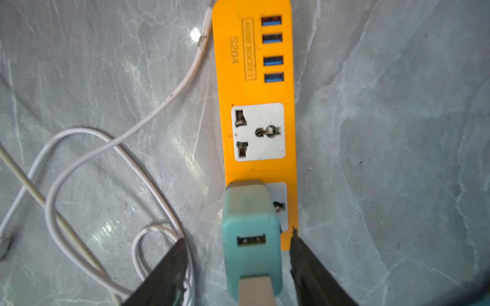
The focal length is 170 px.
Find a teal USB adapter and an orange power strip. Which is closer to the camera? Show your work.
Teal USB adapter: pixel (252, 252), depth ≈ 7.5 cm
Orange power strip: pixel (255, 93), depth ≈ 11.0 cm
Comparison: 7.5 < 11.0
Closer: teal USB adapter
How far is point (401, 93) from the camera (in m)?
0.140
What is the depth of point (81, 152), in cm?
14.7
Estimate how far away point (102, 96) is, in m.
0.141
